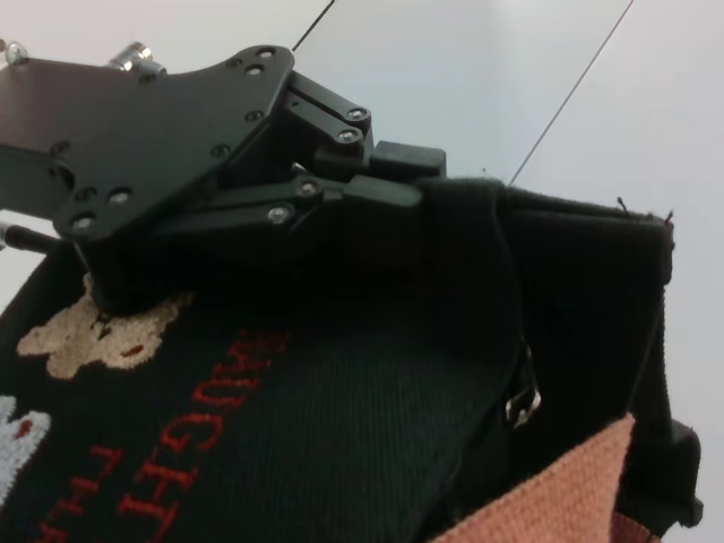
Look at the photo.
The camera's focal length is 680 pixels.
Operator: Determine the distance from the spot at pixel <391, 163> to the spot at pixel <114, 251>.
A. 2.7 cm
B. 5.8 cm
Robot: B
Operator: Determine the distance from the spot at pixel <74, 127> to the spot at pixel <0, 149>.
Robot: 1.8 cm
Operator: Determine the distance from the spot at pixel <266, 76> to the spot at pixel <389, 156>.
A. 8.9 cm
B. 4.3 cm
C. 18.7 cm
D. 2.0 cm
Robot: B
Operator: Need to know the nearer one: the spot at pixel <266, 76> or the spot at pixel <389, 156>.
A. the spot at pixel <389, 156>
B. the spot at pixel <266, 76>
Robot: A
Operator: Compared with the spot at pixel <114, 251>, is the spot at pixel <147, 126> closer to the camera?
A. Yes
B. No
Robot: B
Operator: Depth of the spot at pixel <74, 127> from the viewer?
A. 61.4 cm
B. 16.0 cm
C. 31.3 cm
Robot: B
